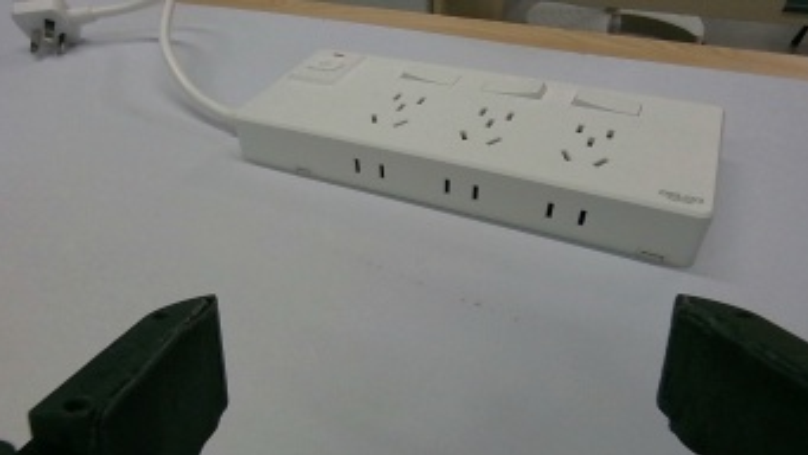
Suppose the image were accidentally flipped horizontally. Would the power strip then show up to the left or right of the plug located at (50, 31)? left
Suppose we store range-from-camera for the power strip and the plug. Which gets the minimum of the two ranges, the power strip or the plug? the power strip
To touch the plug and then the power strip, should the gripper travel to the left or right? right
